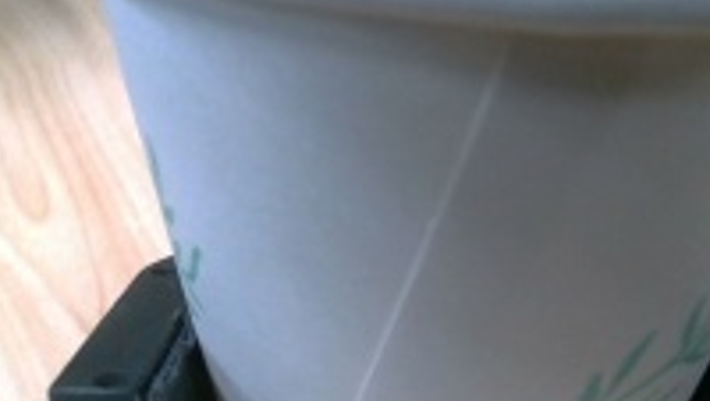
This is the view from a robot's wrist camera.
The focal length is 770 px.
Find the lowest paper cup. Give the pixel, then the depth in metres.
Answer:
(477, 264), 0.05 m
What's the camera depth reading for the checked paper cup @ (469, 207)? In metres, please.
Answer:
No checked paper cup in view.
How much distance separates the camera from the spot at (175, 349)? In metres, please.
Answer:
0.08 m.
